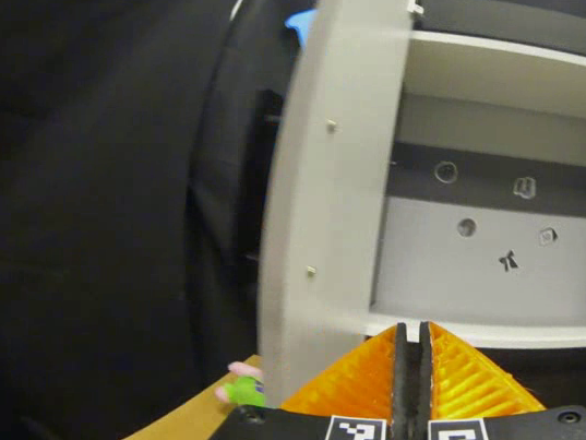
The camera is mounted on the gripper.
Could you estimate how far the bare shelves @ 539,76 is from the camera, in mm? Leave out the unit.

350

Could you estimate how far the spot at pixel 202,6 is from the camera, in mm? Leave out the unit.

779

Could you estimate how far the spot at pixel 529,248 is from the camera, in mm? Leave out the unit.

554

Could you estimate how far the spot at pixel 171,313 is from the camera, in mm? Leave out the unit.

920

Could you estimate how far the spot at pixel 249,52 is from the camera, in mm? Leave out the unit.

922

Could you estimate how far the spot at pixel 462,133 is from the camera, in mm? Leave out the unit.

580

